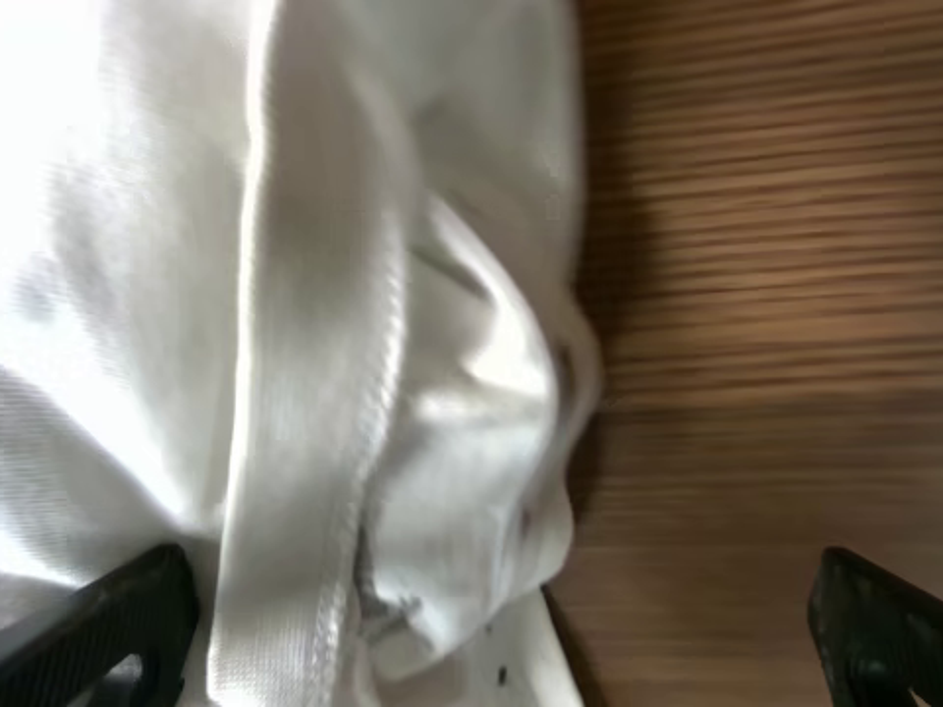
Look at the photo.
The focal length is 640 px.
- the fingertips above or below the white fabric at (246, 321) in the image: Below.
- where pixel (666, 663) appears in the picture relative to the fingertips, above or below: Below.
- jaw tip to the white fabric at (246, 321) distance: 5 centimetres.
